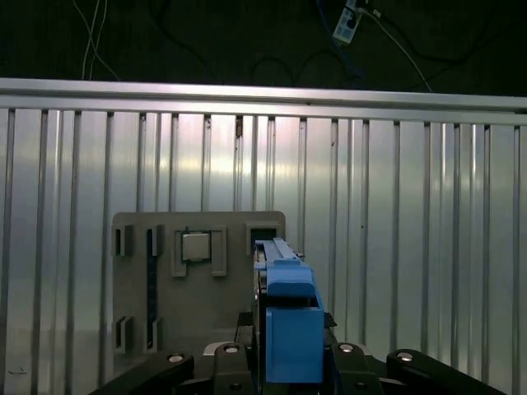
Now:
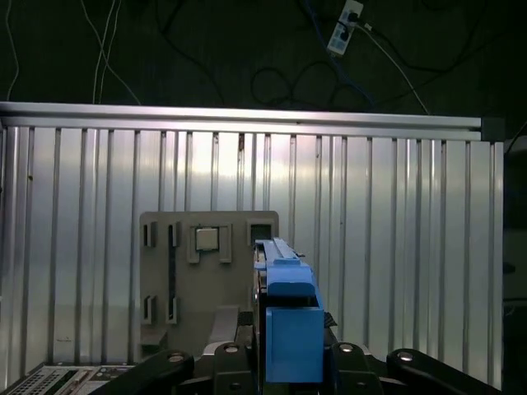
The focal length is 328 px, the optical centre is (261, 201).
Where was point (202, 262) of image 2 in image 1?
[190, 275]
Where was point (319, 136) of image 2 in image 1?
[335, 119]
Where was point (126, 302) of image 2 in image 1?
[96, 326]
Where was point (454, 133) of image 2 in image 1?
[499, 116]
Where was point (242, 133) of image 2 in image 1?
[240, 116]
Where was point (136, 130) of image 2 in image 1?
[108, 111]
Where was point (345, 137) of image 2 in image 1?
[366, 120]
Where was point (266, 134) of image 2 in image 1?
[269, 117]
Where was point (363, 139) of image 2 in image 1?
[389, 123]
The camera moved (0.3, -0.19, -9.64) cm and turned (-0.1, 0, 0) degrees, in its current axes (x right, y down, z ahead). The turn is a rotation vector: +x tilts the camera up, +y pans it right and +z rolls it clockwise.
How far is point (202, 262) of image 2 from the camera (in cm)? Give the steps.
Match in image 1: (190, 275)
Lens distortion: small
Corrected for the turn = (190, 275) rotated by (0.1, 0, 0) degrees = (190, 274)
Disparity in x = 190 - 202 = -12 px
Pixels from centre = 190 - 261 = -71 px
Depth = (focal length * move right - pixels from centre * move ahead) / disparity = (328 * 0.3 - (-71) * (-9.64)) / (-12) = (98.4 - 684.44) / (-12) = -586.04 / (-12) = 48.8 cm
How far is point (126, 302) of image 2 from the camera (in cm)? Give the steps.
Match in image 1: (96, 326)
Lens distortion: small
Corrected for the turn = (96, 326) rotated by (0.1, 0, 0) degrees = (96, 325)
Disparity in x = 96 - 126 = -30 px
Pixels from centre = 96 - 261 = -165 px
Depth = (focal length * move right - pixels from centre * move ahead) / disparity = (328 * 0.3 - (-165) * (-9.64)) / (-30) = (98.4 - 1590.6) / (-30) = -1492.2 / (-30) = 49.7 cm
